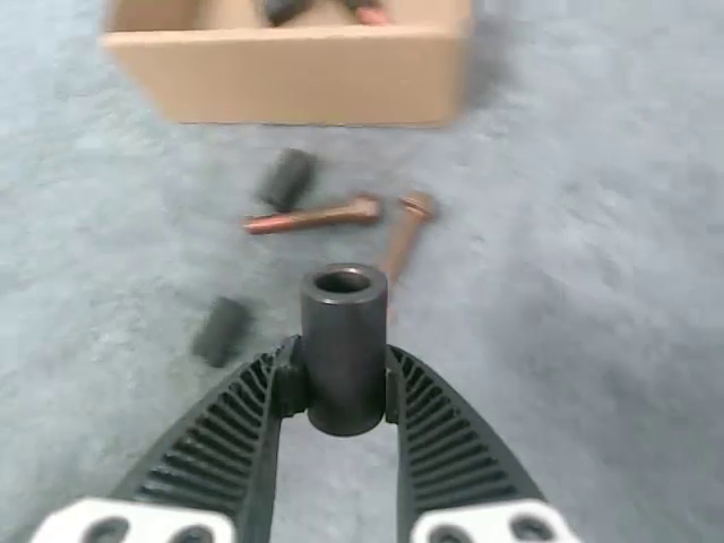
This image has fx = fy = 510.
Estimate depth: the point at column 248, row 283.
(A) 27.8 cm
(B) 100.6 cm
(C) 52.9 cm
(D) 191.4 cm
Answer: A
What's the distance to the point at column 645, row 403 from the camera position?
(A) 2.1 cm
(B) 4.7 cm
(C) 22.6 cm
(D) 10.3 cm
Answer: C
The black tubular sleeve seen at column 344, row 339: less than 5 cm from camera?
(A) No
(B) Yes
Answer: A
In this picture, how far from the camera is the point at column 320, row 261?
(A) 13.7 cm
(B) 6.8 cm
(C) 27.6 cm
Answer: C
